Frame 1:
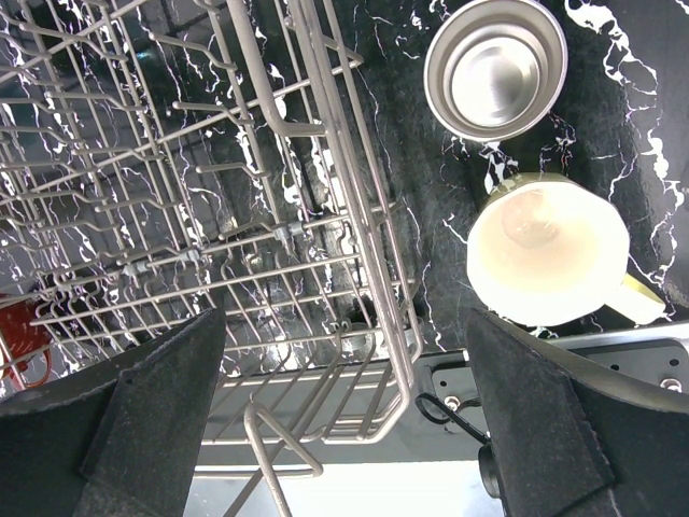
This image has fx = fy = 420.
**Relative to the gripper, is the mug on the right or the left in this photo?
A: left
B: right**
B

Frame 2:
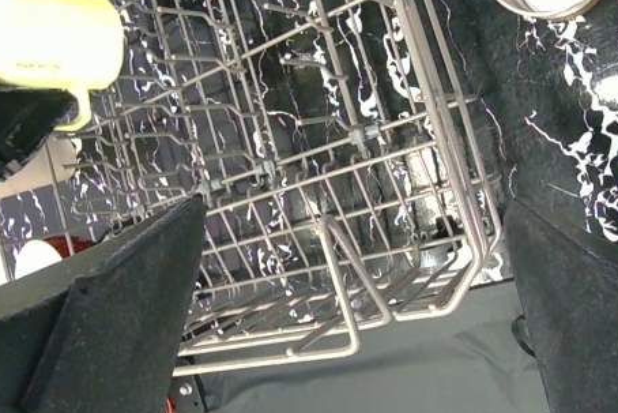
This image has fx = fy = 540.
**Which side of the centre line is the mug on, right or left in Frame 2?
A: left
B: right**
A

